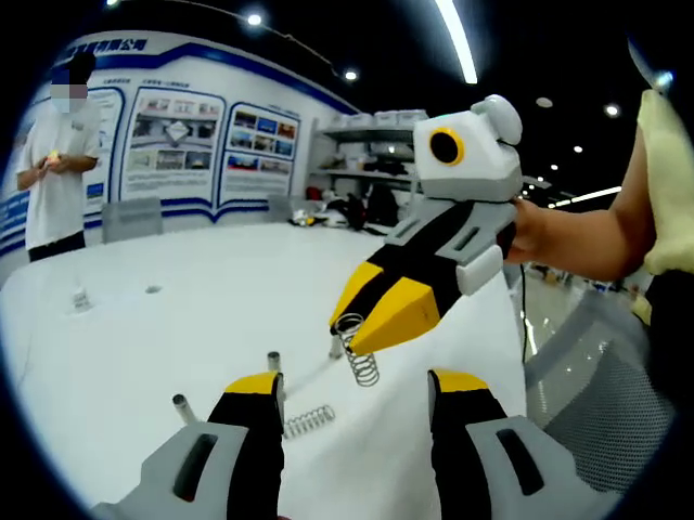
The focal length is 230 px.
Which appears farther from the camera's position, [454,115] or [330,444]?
[330,444]

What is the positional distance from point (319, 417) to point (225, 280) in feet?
1.20

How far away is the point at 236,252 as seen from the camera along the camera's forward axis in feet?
2.05

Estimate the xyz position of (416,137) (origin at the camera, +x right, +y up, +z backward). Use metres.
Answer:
(0.048, 0.095, -0.145)

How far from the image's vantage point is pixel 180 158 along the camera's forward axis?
1.45 meters

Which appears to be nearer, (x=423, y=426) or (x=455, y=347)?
(x=423, y=426)

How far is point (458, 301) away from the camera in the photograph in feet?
1.63

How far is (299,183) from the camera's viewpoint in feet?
8.92

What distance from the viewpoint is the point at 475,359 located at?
0.29 metres

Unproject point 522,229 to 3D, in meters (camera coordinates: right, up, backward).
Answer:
(0.129, 0.028, -0.137)

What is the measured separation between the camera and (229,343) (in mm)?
254

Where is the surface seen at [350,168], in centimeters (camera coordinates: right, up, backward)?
(-0.7, 110.4, -243.8)

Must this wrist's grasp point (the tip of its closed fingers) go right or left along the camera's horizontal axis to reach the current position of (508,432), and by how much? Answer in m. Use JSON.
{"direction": "right", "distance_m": 0.047}

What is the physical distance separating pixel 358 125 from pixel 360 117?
10.7 cm

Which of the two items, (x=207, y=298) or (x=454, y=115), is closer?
(x=454, y=115)

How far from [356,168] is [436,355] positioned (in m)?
2.42

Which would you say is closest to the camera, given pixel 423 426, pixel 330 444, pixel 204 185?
pixel 330 444

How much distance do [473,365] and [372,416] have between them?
176 mm

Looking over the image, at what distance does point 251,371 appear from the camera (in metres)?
0.22

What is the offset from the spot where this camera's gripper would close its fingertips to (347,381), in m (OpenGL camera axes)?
(-0.008, -0.071, -0.118)

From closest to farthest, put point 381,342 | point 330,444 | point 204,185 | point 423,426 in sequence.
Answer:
point 381,342
point 330,444
point 423,426
point 204,185

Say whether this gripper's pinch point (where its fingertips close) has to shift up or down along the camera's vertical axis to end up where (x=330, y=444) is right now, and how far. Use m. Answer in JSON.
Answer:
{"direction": "down", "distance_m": 0.094}

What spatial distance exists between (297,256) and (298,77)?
2.75 m

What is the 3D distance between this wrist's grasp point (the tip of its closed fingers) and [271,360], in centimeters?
9.3

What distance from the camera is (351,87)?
2843mm

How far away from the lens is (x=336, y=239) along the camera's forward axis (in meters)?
0.99

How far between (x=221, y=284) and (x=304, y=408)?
0.33 meters
